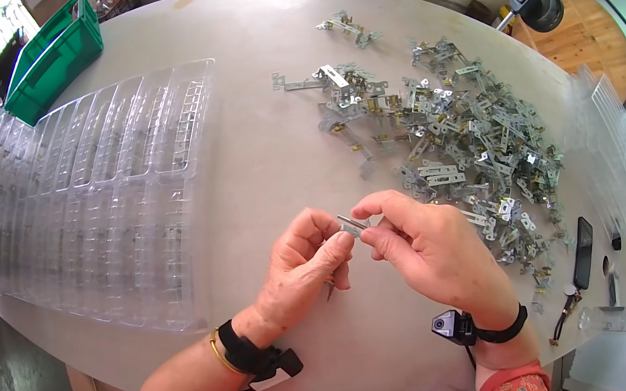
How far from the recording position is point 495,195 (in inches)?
13.42

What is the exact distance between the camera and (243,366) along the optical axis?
234 millimetres

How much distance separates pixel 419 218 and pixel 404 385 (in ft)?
0.883

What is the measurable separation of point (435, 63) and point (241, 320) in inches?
21.07

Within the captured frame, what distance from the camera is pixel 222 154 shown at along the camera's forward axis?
1.205ft

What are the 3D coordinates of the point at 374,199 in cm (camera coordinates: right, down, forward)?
(5.3, 0.3, 22.4)

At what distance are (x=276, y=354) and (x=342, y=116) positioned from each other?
32.5 centimetres

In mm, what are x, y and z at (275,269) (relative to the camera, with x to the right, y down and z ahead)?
(-38, 73, 253)

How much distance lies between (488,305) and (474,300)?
19mm

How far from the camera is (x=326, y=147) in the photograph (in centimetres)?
37.0

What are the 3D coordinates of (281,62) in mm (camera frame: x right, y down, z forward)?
(-57, -234, 414)

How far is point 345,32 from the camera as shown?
0.433 metres

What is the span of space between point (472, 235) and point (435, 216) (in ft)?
0.135

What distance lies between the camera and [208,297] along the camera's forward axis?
1.024ft

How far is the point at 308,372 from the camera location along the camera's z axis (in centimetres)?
27.5

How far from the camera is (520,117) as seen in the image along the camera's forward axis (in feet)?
1.178

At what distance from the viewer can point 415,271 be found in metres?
0.191

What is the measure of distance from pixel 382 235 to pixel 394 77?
1.060ft
